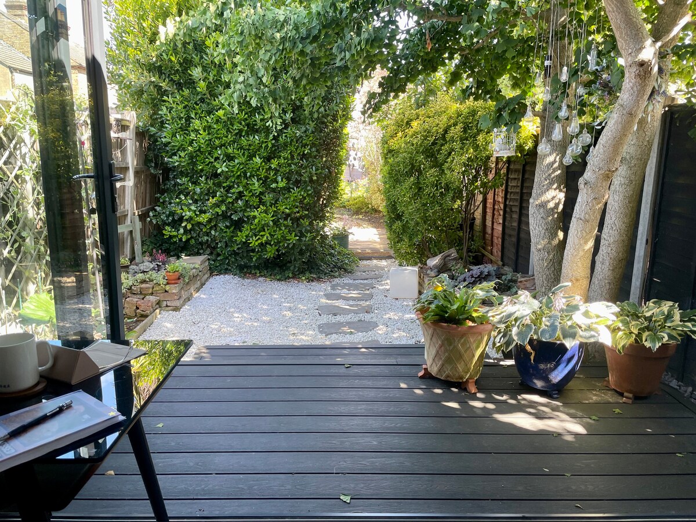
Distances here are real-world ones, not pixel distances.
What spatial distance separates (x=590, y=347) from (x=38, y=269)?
2.91m

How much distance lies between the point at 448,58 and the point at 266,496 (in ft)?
9.83

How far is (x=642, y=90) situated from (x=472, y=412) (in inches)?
63.0

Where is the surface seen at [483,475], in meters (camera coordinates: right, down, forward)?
(0.49, 0.77, 1.96)

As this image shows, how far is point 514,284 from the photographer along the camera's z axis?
4520mm

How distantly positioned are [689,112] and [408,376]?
6.75 ft

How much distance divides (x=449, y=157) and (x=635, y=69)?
3006mm

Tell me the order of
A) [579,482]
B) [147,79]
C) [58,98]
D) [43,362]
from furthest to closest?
[147,79] → [58,98] → [579,482] → [43,362]

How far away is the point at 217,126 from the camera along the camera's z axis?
5.86 metres

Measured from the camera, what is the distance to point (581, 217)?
2.84 metres

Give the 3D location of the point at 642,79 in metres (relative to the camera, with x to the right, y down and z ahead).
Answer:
(1.27, -0.79, 2.34)

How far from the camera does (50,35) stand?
92.9 inches

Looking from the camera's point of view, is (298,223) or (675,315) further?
(298,223)

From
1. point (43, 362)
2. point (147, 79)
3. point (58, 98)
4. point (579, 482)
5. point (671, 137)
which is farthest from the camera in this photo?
point (147, 79)

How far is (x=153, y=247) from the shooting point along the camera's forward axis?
6219mm

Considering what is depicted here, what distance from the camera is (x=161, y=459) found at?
2.06 meters

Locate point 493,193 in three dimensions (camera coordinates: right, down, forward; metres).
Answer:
(1.74, -0.81, 6.48)

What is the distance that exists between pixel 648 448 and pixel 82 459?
80.8 inches

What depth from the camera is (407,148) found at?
5527mm

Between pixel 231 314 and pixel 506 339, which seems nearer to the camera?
pixel 506 339

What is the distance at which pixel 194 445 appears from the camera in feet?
7.09

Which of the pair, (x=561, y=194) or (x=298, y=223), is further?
(x=298, y=223)

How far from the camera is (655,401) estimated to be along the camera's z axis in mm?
2570
